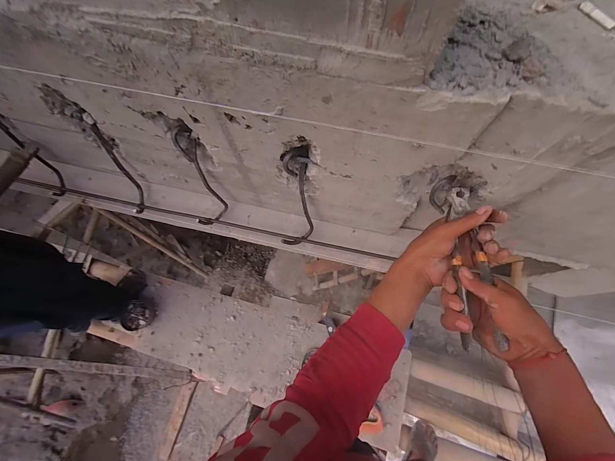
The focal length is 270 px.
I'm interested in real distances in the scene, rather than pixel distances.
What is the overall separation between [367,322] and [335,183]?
21.6 centimetres

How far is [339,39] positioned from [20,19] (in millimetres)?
332

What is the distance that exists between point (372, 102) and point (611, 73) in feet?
0.693

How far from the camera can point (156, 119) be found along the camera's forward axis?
403mm

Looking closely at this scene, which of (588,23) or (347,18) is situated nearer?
(347,18)

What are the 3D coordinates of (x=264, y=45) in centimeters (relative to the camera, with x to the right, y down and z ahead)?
(-3.8, -16.3, 24.2)

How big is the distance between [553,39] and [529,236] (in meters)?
0.354

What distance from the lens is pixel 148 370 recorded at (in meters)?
1.170

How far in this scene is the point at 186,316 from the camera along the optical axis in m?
1.295

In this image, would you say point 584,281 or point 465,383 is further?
point 465,383

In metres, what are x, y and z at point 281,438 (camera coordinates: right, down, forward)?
(-0.024, 0.193, 0.253)

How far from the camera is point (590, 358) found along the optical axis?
1.228 m

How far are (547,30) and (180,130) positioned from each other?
459 millimetres

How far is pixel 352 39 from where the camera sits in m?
0.219

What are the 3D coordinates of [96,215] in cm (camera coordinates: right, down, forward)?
(-172.3, -12.2, 223.3)

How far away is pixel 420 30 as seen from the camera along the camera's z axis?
0.202m

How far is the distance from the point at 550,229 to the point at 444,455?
135.1 centimetres

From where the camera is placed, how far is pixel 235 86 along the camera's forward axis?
297 mm

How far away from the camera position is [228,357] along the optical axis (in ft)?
3.972

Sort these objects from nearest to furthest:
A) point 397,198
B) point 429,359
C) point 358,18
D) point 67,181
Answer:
point 358,18, point 397,198, point 67,181, point 429,359

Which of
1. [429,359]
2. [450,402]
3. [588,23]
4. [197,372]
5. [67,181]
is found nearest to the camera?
[588,23]

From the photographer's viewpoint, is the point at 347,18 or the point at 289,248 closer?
the point at 347,18

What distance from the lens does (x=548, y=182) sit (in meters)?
0.347
